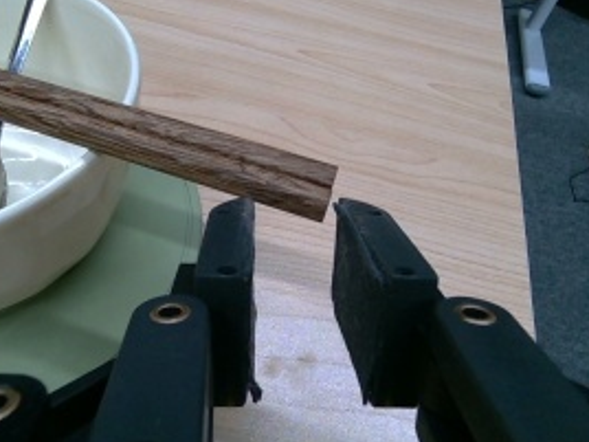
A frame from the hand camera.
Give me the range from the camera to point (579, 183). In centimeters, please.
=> 124.1 centimeters
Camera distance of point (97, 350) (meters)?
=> 0.146 meters
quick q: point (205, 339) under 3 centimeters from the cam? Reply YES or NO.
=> NO
